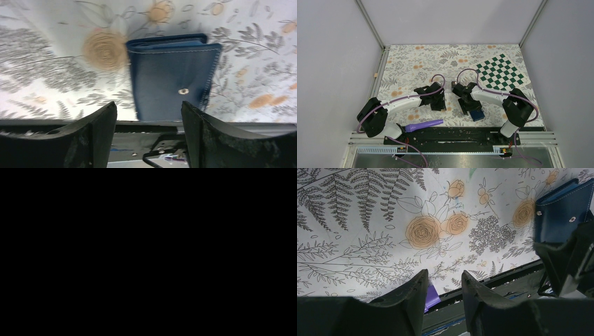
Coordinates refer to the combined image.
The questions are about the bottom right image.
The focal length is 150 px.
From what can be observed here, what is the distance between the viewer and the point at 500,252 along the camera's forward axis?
239mm

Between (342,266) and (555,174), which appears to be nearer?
(342,266)

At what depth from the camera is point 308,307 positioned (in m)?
0.03

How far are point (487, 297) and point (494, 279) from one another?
208 millimetres

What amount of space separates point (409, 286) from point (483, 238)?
14.0 centimetres

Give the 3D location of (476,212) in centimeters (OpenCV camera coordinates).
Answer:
(3.7, -5.0, 18.0)

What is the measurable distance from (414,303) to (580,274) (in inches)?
6.25

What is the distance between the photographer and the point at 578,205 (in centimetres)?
21.5

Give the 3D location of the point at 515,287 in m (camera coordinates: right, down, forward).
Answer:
(0.150, 0.073, 0.323)

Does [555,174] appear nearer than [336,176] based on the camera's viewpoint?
No

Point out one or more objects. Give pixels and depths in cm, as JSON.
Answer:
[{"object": "card holder", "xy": [563, 210], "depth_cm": 21.1}]

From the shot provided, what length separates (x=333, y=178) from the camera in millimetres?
113

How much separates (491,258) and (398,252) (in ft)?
0.47

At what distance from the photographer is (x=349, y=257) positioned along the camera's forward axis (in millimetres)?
150

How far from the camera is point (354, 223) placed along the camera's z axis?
13.5cm

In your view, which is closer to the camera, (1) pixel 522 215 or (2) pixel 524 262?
(1) pixel 522 215

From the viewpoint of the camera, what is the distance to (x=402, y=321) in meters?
0.06

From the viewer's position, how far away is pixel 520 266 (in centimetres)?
28.9
